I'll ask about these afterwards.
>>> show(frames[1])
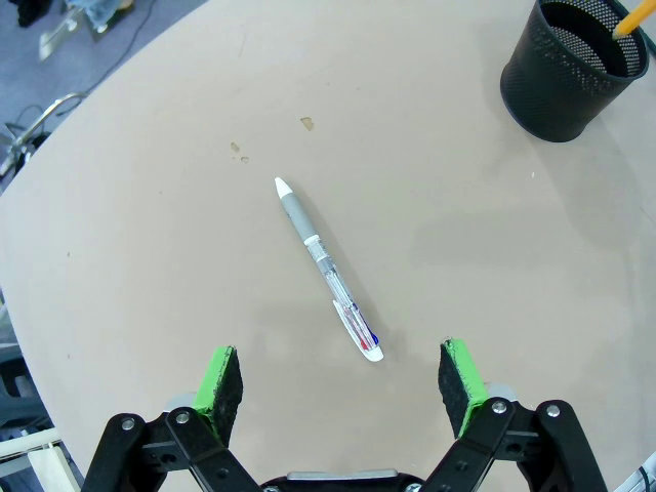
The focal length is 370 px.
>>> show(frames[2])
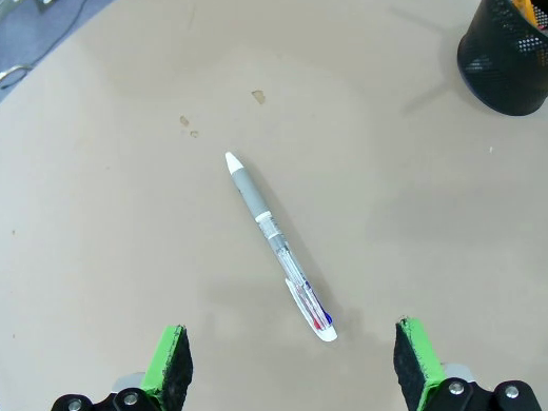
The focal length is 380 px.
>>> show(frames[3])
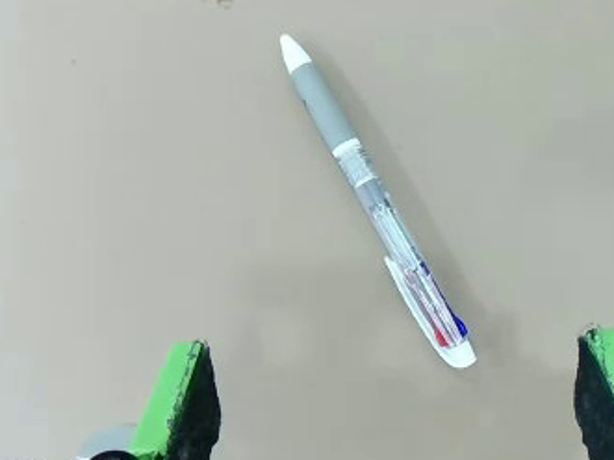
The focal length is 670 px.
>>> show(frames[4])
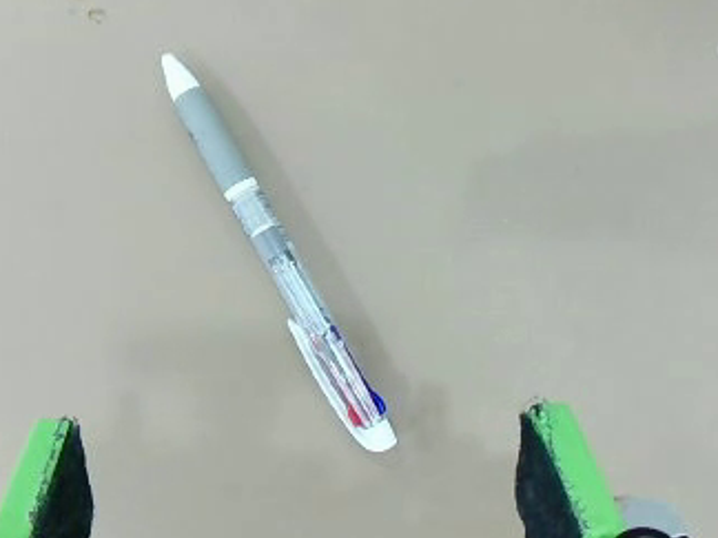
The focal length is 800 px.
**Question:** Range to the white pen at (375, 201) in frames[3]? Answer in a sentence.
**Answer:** The white pen at (375, 201) in frames[3] is at a depth of 240 millimetres.

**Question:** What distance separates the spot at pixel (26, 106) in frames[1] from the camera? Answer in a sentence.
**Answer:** Looking through the camera, the spot at pixel (26, 106) in frames[1] is about 1413 millimetres away.

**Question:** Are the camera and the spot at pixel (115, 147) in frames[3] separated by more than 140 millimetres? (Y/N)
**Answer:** Y

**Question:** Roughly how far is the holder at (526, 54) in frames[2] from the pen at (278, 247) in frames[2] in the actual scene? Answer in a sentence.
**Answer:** Between the holder at (526, 54) in frames[2] and the pen at (278, 247) in frames[2], the distance is 192 millimetres.

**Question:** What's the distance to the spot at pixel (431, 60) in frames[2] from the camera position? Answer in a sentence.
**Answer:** From where the picture was taken, the spot at pixel (431, 60) in frames[2] is about 255 millimetres away.

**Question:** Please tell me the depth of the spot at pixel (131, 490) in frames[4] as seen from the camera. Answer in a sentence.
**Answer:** In camera coordinates, the spot at pixel (131, 490) in frames[4] has a depth of 248 millimetres.

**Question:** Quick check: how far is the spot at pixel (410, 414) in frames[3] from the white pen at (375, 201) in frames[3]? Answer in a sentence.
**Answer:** The segment joining the spot at pixel (410, 414) in frames[3] and the white pen at (375, 201) in frames[3] has a length of 81 millimetres.

